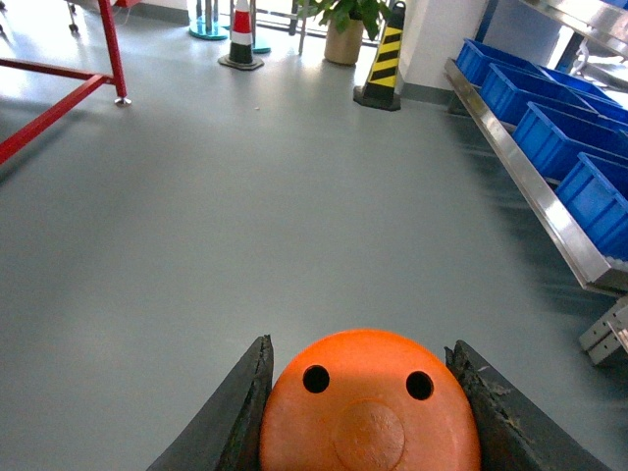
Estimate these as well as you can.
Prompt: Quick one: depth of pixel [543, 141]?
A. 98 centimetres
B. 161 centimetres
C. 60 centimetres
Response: B

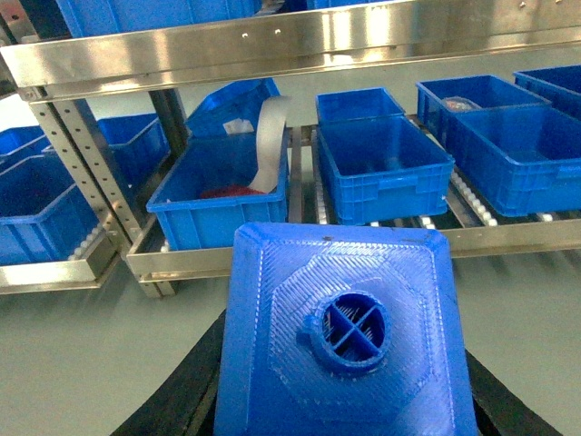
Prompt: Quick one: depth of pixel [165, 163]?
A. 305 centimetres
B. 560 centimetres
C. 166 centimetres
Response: C

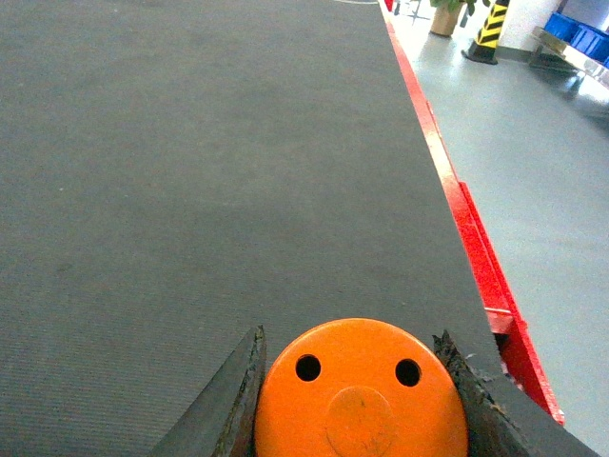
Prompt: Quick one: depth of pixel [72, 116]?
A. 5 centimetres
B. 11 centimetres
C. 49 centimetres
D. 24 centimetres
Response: C

